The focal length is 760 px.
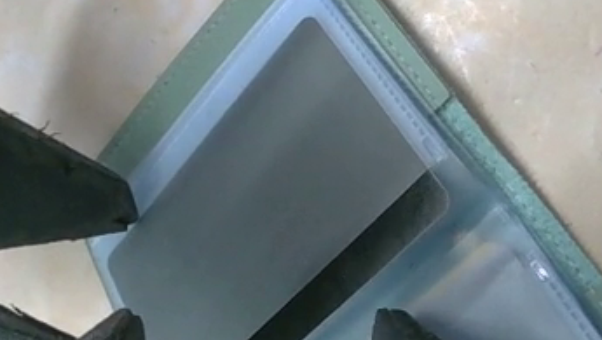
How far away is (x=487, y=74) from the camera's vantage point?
0.150m

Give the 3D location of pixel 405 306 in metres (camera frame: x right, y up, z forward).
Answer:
(0.022, -0.028, 0.156)

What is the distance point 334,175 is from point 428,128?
24mm

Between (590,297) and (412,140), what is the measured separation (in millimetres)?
46

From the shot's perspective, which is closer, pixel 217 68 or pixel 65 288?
pixel 217 68

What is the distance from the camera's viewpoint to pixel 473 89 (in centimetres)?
15.1

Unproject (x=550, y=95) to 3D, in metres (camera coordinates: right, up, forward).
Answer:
(0.046, 0.014, 0.143)

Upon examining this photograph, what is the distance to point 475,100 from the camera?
0.151 m

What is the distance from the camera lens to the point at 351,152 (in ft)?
0.543

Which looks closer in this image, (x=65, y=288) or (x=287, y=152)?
(x=287, y=152)

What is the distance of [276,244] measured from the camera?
17.5 cm

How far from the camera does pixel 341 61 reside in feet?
0.551

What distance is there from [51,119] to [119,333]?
0.113m

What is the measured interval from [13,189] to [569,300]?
127 mm

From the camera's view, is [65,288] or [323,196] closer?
[323,196]

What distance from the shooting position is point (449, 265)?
0.152 m

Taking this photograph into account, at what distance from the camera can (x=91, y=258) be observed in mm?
210

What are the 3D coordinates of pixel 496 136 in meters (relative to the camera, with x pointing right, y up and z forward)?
(0.038, 0.006, 0.148)

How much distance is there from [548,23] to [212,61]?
81 mm

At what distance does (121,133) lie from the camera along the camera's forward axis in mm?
205

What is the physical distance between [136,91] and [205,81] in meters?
0.024
